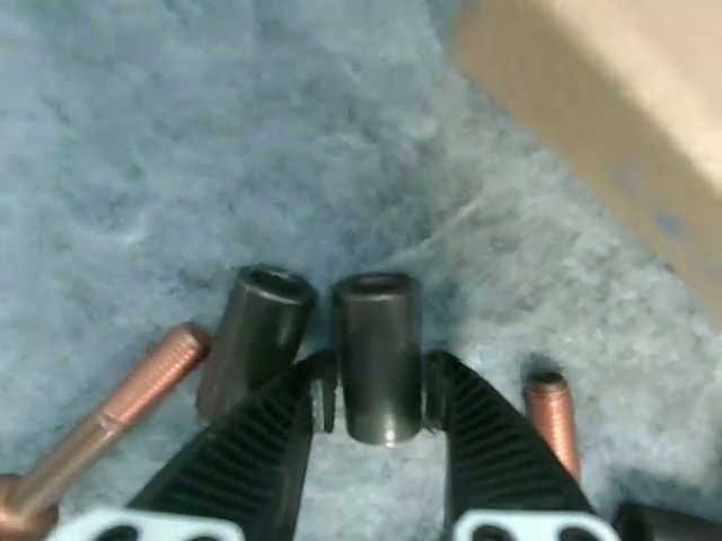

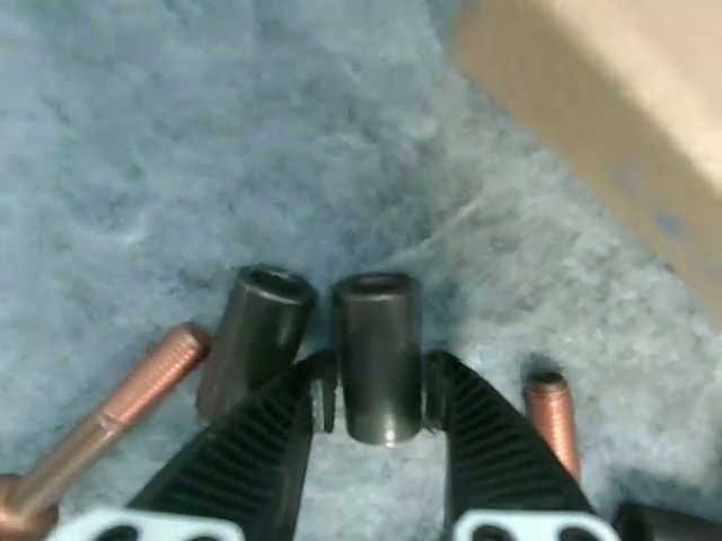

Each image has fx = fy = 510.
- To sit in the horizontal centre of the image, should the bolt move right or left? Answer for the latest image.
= right
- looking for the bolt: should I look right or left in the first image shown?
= left
